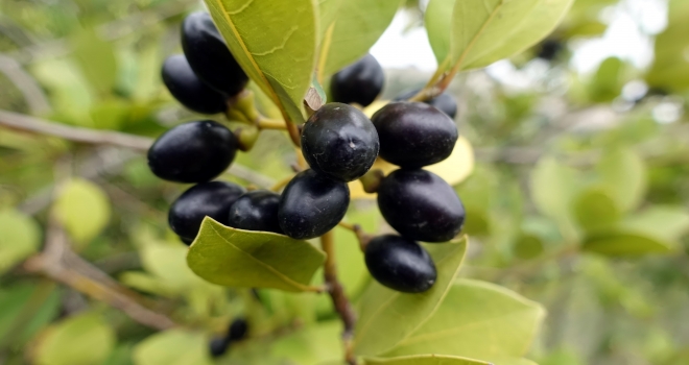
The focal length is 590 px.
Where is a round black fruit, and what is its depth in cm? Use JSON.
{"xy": [193, 152], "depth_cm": 8.4}
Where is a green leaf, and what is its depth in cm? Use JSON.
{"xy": [253, 259], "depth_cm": 8.3}
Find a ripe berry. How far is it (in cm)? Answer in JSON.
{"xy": [421, 205], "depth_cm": 8.2}
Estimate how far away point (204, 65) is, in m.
0.08
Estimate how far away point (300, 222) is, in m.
0.07
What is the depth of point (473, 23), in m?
0.09
